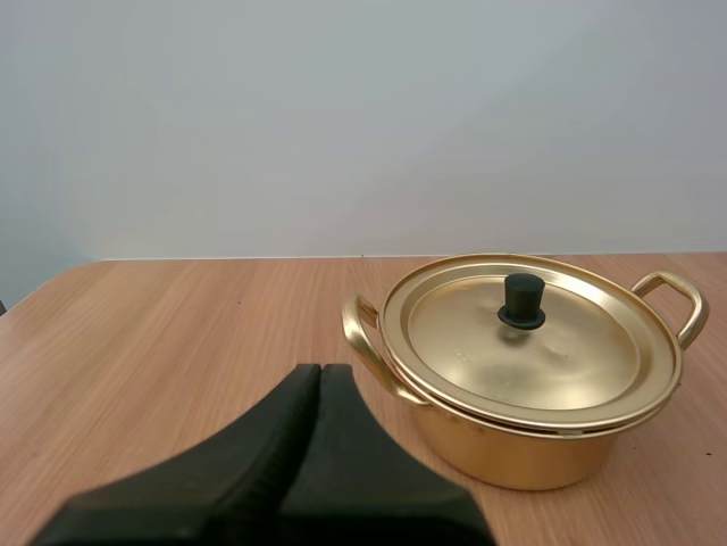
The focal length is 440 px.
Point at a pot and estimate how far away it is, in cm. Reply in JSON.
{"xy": [524, 358], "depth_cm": 23.9}
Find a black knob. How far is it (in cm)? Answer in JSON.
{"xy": [520, 312], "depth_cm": 25.8}
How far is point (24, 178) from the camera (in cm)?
46.9
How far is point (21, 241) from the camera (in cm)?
50.8
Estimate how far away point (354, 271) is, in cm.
47.6
